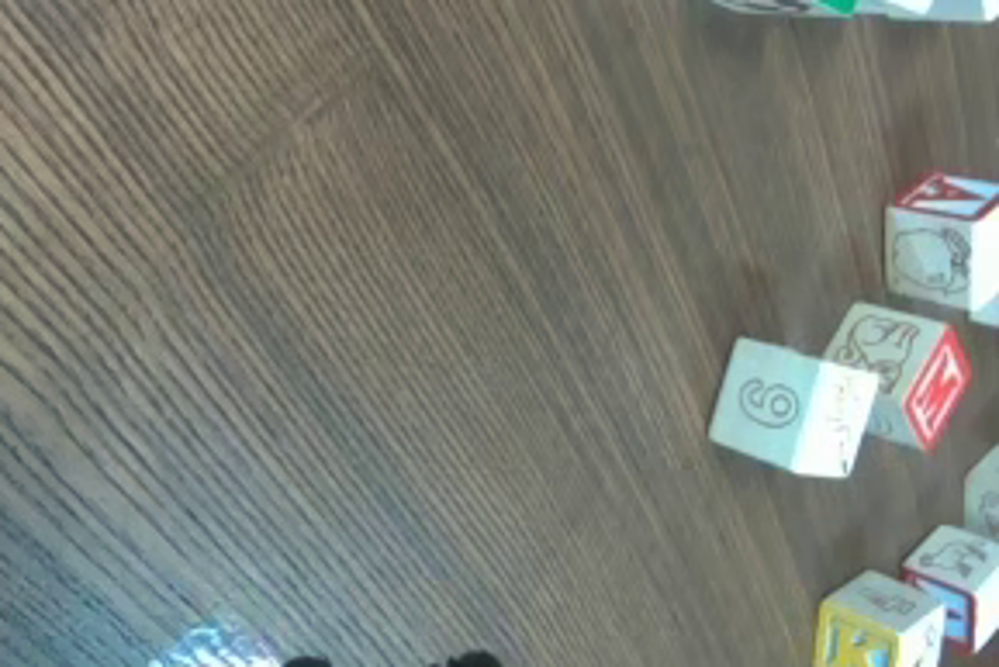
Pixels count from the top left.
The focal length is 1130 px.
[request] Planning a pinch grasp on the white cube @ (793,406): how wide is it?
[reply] That'd be about 0.037 m.
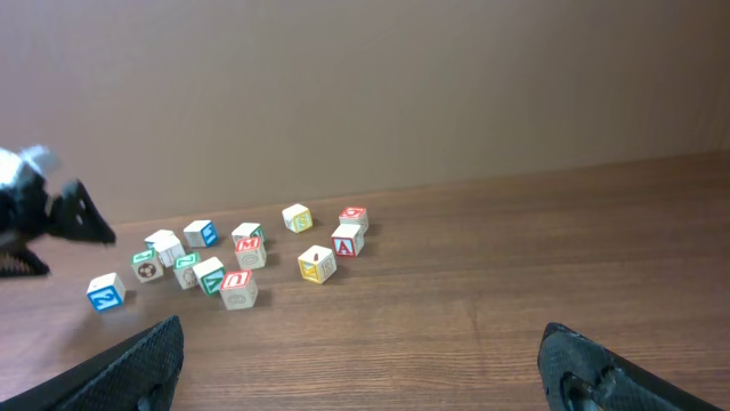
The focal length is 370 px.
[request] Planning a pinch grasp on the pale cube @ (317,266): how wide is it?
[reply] That'd be about 0.046 m.
